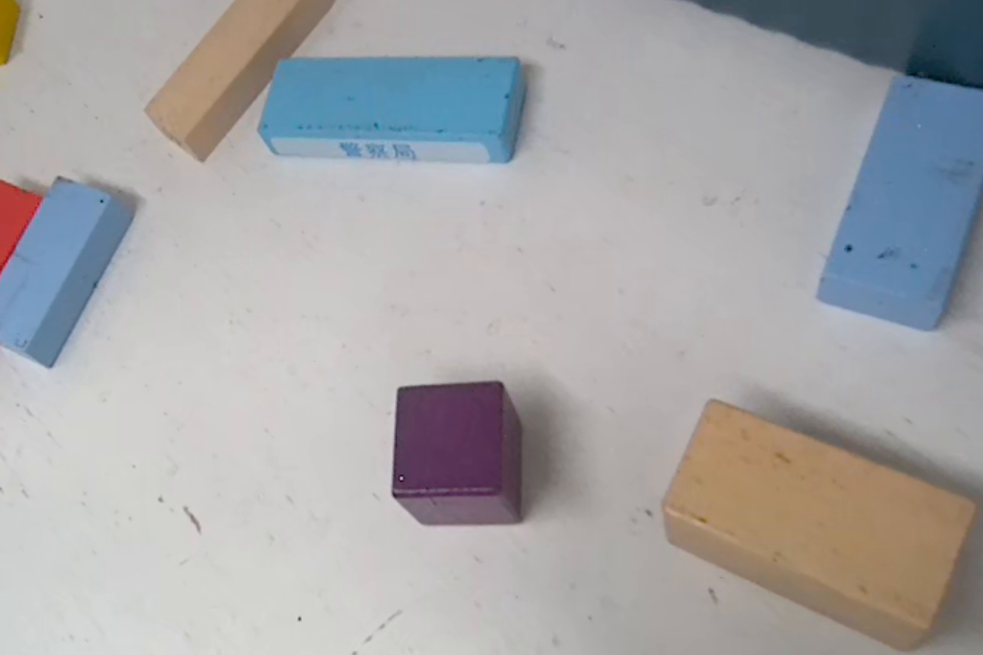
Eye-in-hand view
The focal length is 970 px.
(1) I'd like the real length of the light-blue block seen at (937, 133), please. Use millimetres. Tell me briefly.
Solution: Measured along its longest side, the light-blue block seen at (937, 133) is about 63 millimetres.
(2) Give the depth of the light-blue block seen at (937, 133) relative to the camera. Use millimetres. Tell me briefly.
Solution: The range from the camera to the light-blue block seen at (937, 133) is 257 millimetres.
